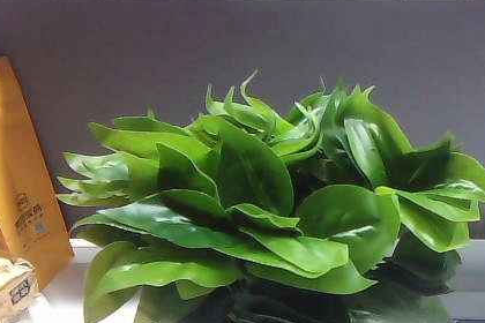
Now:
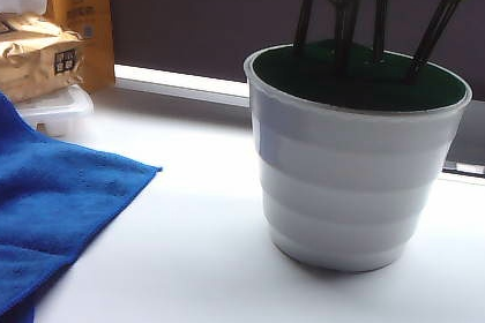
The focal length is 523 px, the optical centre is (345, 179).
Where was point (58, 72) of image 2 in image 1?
[15, 302]
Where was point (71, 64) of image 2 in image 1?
[26, 290]
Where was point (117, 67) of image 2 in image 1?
[72, 241]
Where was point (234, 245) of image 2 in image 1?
out of view
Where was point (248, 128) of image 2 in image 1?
hidden
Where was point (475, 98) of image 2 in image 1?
hidden
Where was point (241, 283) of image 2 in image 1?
out of view
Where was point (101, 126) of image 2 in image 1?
out of view
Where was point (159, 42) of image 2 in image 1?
hidden
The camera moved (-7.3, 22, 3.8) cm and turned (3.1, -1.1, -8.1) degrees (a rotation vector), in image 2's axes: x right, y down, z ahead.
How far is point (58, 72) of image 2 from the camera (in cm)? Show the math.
Match in image 1: (15, 302)
Lens distortion: small
Corrected for the turn = (15, 302) rotated by (-3.1, 1.1, 8.1) degrees = (9, 283)
Disparity in y = 283 − 72 = 211 px
Pixels from centre = 283 − 179 = 104 px
Depth = (focal length × move down − pixels from centre × move ahead) ÷ disparity = (523 × 22 − 104 × 3.8) ÷ 211 = (11506 − 395.2) ÷ 211 = 11110.8 ÷ 211 = 52.7 cm
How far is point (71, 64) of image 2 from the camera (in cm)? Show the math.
Match in image 1: (26, 290)
Lens distortion: small
Corrected for the turn = (26, 290) rotated by (-3.1, 1.1, 8.1) degrees = (22, 273)
Disparity in y = 273 − 64 = 209 px
Pixels from centre = 273 − 179 = 94 px
Depth = (focal length × move down − pixels from centre × move ahead) ÷ disparity = (523 × 22 − 94 × 3.8) ÷ 209 = (11506 − 357.2) ÷ 209 = 11148.8 ÷ 209 = 53.3 cm
